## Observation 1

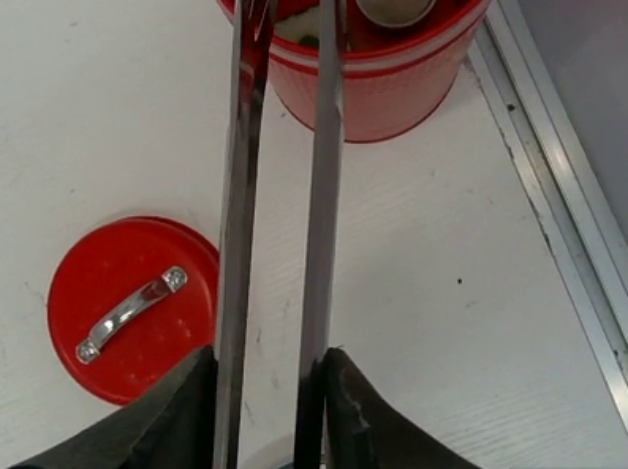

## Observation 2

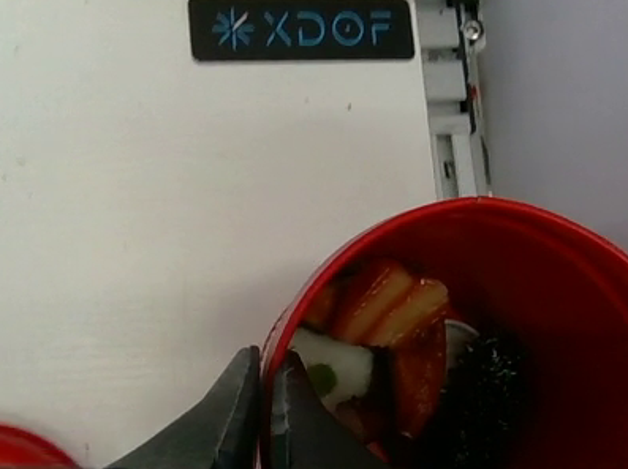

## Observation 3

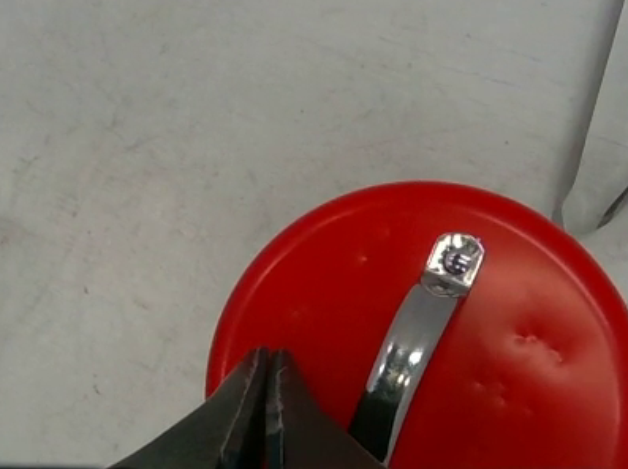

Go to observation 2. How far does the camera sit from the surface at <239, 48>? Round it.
Roughly 31 cm from the viewpoint.
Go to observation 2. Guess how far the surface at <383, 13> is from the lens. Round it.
Roughly 32 cm from the viewpoint.
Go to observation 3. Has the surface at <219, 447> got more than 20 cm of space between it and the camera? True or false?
False.
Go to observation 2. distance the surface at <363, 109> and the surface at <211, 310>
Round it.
It comes to 12 cm.
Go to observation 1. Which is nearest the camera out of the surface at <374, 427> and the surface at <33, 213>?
It's the surface at <374, 427>.
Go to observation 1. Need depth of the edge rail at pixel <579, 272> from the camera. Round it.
Close to 34 cm.
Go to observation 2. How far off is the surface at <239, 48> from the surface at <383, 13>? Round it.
Approximately 8 cm.
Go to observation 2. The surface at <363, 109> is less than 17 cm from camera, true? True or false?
False.
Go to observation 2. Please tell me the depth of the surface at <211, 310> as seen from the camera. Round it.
Around 28 cm.
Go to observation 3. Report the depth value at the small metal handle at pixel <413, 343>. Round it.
The camera is 13 cm from the small metal handle at pixel <413, 343>.
